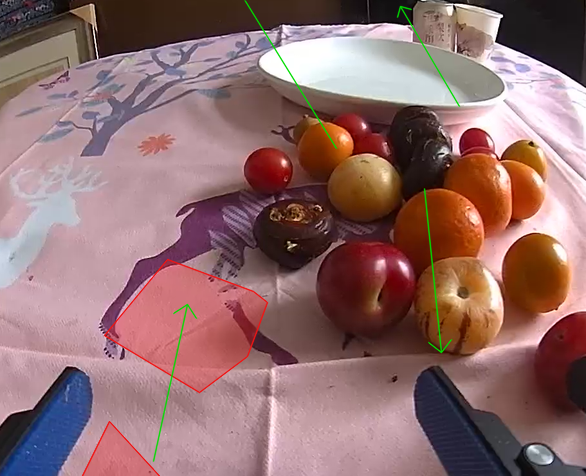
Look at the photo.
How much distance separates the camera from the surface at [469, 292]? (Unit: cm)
Depth: 14.8 cm.
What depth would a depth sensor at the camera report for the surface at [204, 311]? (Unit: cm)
Depth: 18.2 cm.
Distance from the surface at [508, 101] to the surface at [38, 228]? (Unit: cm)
roughly 47.9 cm
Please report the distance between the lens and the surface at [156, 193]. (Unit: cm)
Its depth is about 26.1 cm.
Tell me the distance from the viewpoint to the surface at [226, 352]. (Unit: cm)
Close to 16.3 cm.
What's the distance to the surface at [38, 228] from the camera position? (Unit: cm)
Around 23.5 cm.
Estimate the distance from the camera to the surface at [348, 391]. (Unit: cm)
I'd say 14.5 cm.
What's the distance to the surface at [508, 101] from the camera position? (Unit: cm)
Somewhere near 39.0 cm.
